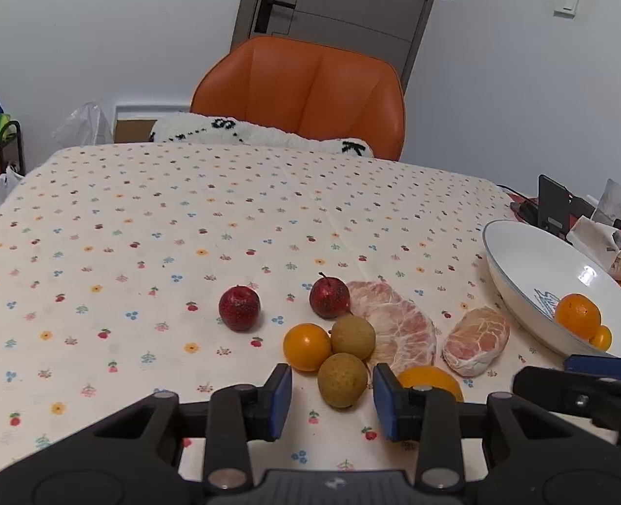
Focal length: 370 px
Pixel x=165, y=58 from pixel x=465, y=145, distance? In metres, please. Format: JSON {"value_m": 1.31}
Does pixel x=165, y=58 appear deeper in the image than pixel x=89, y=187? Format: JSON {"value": true}
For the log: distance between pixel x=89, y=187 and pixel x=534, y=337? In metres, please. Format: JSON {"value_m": 0.42}
